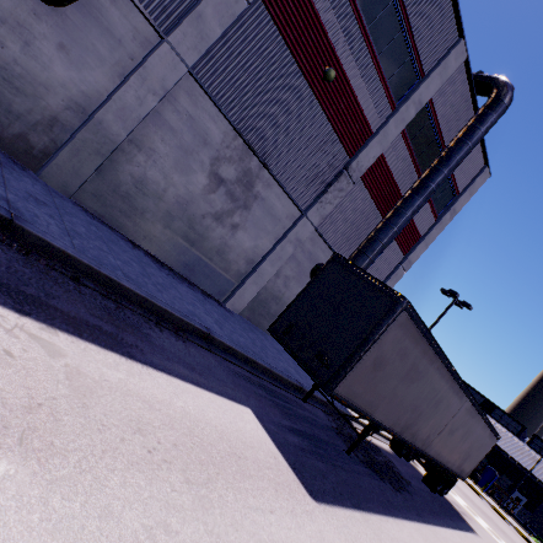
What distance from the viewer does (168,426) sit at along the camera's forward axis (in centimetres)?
517

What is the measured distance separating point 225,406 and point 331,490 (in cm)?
274

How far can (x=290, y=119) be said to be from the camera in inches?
539

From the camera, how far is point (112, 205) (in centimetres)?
1180

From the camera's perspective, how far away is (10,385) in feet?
12.1

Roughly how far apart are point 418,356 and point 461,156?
1079 cm

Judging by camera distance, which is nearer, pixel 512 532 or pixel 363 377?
pixel 363 377

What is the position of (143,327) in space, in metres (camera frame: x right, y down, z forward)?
(-2.44, 1.06, 7.58)

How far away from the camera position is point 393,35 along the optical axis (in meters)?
14.5

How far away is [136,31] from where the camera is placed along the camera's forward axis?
394 inches

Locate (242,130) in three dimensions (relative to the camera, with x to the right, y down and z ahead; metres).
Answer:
(-0.94, -4.66, 12.92)

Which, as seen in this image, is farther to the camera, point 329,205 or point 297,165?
point 329,205

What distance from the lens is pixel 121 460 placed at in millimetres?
3944

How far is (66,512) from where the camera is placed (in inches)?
118

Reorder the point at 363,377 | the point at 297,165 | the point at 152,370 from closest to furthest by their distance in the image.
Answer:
the point at 152,370 < the point at 363,377 < the point at 297,165

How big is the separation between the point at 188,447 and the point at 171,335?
3606 millimetres

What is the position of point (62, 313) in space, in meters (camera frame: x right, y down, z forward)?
(-2.93, 0.59, 5.59)

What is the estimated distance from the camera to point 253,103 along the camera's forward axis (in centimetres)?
1267

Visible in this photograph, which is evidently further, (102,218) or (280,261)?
(280,261)

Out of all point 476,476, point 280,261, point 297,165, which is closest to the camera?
point 297,165

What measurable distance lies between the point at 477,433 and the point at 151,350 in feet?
51.7

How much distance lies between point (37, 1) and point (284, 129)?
7.63 metres

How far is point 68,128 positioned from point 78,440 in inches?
357
